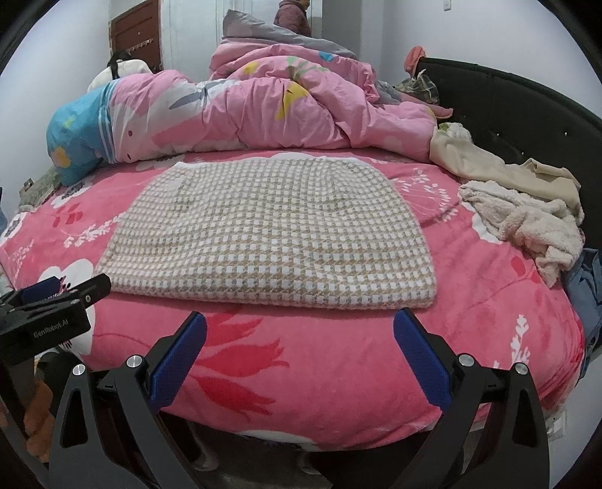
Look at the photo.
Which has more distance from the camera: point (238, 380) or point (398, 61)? Point (398, 61).
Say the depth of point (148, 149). 21.0 inches.
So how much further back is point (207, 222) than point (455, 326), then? 2.8 inches.
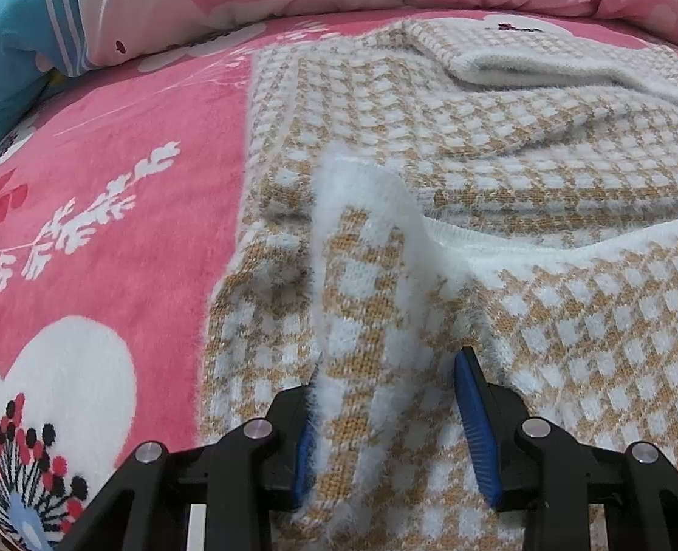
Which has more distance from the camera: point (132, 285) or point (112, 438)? Point (132, 285).
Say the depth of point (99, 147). 10.1 inches.
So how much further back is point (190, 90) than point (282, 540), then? 8.7 inches.
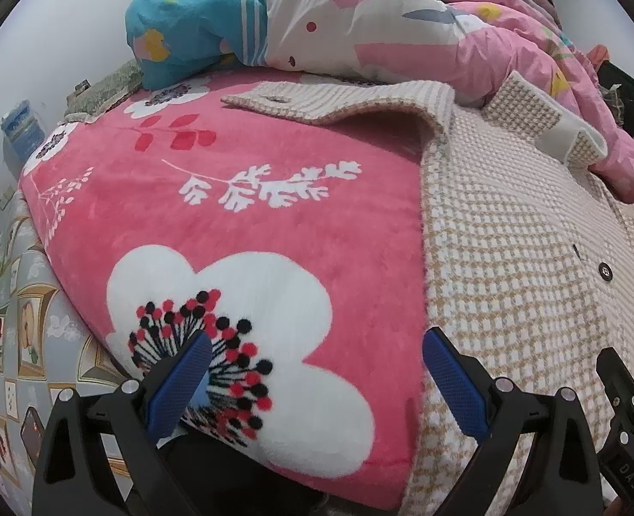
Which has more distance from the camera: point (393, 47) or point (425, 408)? Point (393, 47).
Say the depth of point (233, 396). 6.0 inches.
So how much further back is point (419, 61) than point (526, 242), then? 5.6 inches.
